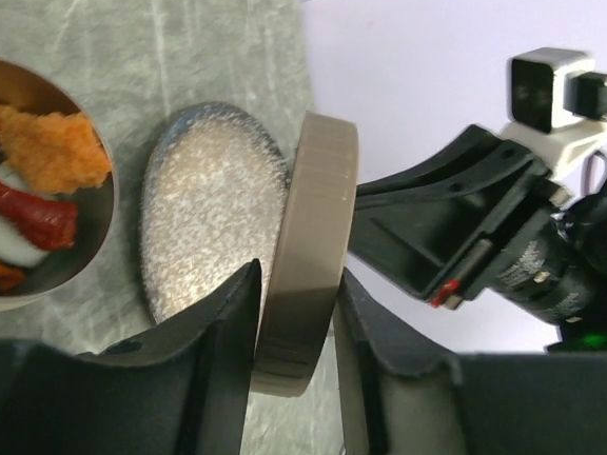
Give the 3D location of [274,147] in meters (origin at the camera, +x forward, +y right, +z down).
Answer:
(0.490, -0.034, -0.094)

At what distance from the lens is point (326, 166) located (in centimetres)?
13.0

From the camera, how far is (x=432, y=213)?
0.223 metres

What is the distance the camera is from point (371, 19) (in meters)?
0.651

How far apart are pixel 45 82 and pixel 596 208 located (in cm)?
32.5

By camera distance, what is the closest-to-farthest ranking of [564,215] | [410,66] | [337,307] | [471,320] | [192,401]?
[192,401] < [337,307] < [564,215] < [410,66] < [471,320]

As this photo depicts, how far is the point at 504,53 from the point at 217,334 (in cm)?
66.8

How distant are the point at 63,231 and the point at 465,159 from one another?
0.222m

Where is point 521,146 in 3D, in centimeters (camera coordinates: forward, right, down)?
(21.1, 11.3, -4.2)

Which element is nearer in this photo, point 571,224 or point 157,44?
point 571,224

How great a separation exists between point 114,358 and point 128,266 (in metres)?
0.262

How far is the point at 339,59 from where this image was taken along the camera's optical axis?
2.264 ft

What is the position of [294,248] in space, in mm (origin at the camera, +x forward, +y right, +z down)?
(120, -3, 6)

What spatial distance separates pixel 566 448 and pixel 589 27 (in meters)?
0.710

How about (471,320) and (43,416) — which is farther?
(471,320)

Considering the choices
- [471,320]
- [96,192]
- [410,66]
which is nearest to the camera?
[96,192]

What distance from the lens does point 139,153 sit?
326 mm

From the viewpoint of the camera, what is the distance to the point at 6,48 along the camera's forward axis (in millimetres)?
239

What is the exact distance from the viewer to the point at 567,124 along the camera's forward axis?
0.226 meters

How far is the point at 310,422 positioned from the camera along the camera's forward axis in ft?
1.872

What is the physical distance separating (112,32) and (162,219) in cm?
14.6

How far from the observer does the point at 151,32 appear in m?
0.346

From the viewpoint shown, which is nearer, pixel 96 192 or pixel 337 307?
pixel 337 307
